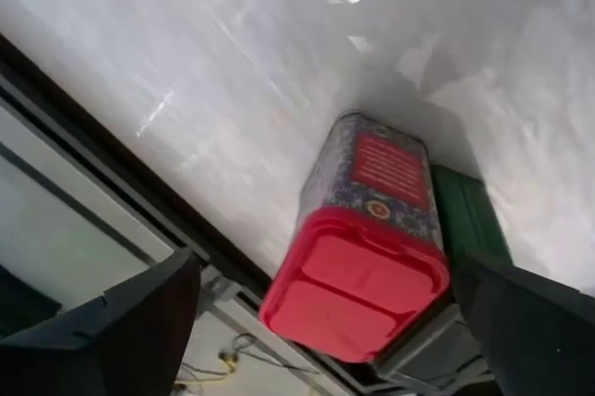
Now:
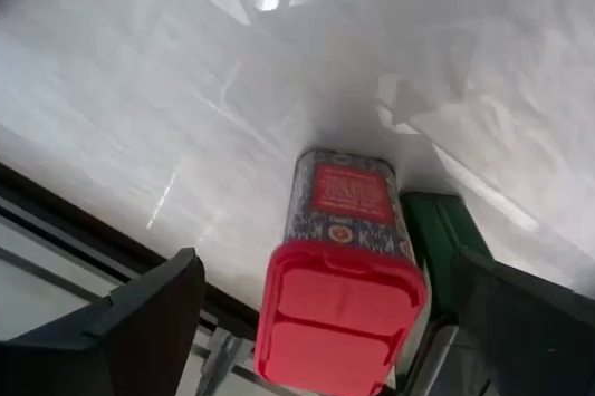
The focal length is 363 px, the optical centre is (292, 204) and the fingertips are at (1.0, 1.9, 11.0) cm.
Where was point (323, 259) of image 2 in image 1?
[360, 232]
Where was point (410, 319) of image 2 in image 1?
[425, 303]
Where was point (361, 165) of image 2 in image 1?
[400, 141]
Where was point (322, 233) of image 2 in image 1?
[361, 205]
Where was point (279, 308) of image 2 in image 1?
[303, 268]
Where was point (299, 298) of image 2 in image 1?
[325, 263]
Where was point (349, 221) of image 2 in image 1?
[388, 198]
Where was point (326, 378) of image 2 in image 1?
[326, 338]
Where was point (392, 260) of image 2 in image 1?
[424, 246]
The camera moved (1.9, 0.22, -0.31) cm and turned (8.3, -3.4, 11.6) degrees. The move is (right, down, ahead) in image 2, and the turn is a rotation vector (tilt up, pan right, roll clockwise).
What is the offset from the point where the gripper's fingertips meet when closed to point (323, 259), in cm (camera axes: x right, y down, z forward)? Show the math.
Same point in image 1: (360, 232)
Lens distortion: small
Corrected for the turn = (360, 232) rotated by (-8.3, 3.4, -11.6) degrees = (394, 269)
Disparity in x = 394 - 323 = 71 px
Pixels from centre = 394 - 292 = 102 px
Depth = (focal length * move right - pixels from centre * move ahead) / disparity = (363 * 1.9 - 102 * (-0.31)) / 71 = (689.7 - (-31.62)) / 71 = 721.32 / 71 = 10.2 cm
Right of the camera = (x - centre x) * depth / focal length = (323 - 292) * 10.2 / 363 = 0.9 cm
Down from the camera = (y - centre y) * depth / focal length = (259 - 204) * 10.2 / 363 = 1.5 cm
Offset = (right, down, depth) - fingertips = (0.9, 1.5, 10.2) - (1.0, 1.9, 11.0) = (-0.1, -0.4, -0.8) cm
Between the fingers? yes
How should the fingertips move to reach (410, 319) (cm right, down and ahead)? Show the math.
Same point in image 1: (425, 303)
Lens distortion: small
Corrected for the turn = (425, 303) rotated by (-8.3, 3.4, -11.6) degrees = (481, 331)
Disparity in x = 481 - 410 = 71 px
Pixels from centre = 481 - 292 = 189 px
Depth = (focal length * move right - pixels from centre * move ahead) / disparity = (363 * 1.9 - 189 * (-0.31)) / 71 = (689.7 - (-58.59)) / 71 = 748.29 / 71 = 10.5 cm
Right of the camera = (x - centre x) * depth / focal length = (410 - 292) * 10.5 / 363 = 3.4 cm
Down from the camera = (y - centre y) * depth / focal length = (319 - 204) * 10.5 / 363 = 3.3 cm
Offset = (right, down, depth) - fingertips = (3.4, 3.3, 10.5) - (1.0, 1.9, 11.0) = (2.4, 1.4, -0.5) cm
Between the fingers? maybe
